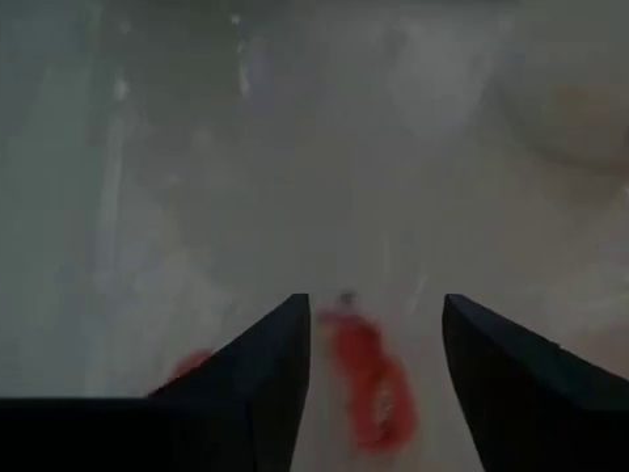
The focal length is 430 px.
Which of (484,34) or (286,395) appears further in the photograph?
(484,34)

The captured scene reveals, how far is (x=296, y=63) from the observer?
0.26 m

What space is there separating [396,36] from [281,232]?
18.9cm

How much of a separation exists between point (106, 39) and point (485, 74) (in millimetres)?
237

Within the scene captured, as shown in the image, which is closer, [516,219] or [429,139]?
[516,219]

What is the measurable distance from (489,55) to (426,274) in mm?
197

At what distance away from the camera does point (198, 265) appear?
17.3cm

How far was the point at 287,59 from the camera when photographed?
0.26 meters

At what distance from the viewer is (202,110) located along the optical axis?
0.23 metres

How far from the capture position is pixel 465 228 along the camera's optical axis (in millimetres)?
200

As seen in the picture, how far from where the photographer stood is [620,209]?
220 millimetres

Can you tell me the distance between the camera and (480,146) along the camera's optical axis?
23.6 centimetres

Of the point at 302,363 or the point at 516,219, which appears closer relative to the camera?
the point at 302,363

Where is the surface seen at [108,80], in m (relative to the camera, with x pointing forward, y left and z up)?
(0.231, 0.109, 0.082)

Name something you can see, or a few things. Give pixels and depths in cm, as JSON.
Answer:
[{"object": "red wrapped candy", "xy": [363, 374], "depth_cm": 15.5}]

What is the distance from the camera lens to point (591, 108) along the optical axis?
0.21 meters

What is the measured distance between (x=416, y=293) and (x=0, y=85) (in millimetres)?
225

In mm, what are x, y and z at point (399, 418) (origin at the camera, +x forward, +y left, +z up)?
(147, -30, -64)
